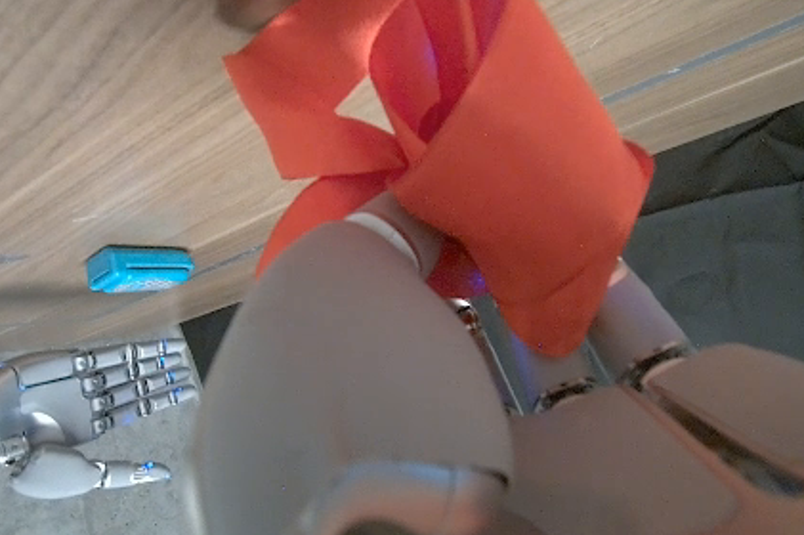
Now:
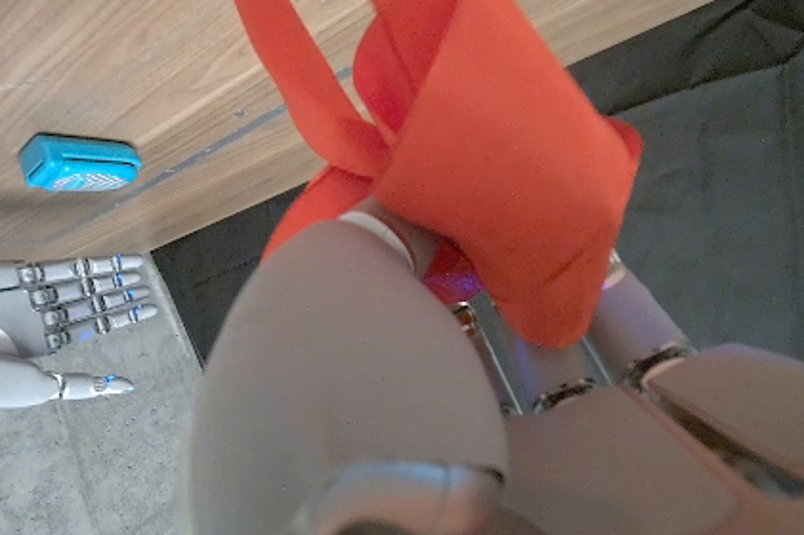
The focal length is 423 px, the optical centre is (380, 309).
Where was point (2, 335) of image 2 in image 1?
[53, 424]
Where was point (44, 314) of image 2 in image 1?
[92, 400]
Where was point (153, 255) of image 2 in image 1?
[183, 327]
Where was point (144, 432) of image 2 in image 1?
[157, 504]
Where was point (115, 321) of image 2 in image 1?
[156, 404]
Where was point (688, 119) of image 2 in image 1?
[709, 226]
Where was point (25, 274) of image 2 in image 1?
[79, 362]
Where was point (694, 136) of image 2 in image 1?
[716, 243]
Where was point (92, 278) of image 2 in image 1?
[138, 362]
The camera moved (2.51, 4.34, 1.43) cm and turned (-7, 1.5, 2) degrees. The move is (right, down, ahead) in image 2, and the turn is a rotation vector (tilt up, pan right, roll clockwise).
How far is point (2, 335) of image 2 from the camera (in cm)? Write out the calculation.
In image 1: (53, 424)
Lens distortion: small, but non-square pixels can throw off triangulation
Estimated depth: about 38.2 cm
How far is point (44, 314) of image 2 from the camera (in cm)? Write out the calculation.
In image 1: (92, 400)
Lens distortion: small, but non-square pixels can throw off triangulation
Estimated depth: about 41.6 cm
